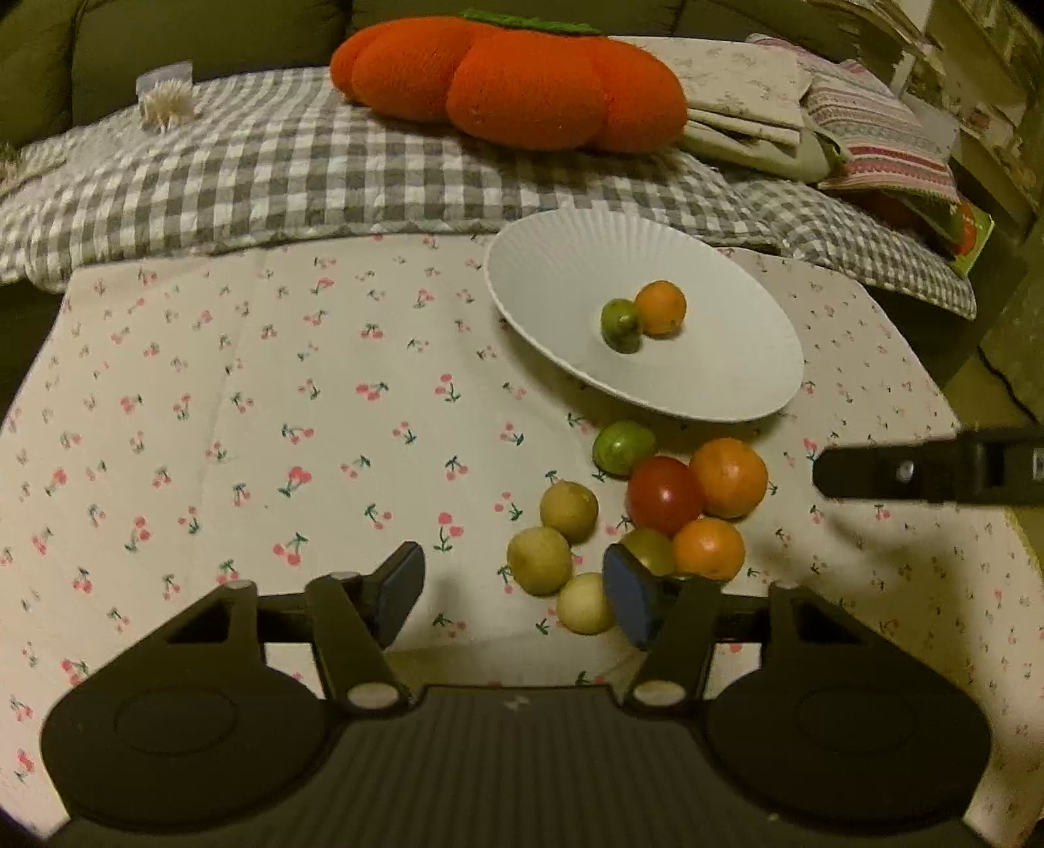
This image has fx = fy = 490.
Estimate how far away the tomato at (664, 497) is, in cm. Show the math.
Physical size ≈ 3.5 cm
Edge pixels: (640, 464), (684, 525)
Apparent size = √((684 - 640)² + (525 - 464)²) = 75 px
Distance = focal length · physical size / apparent size = 490 · 3.5 / 75 = 22.9 cm
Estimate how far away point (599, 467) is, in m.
0.236
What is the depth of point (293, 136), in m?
0.317
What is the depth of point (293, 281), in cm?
30.1
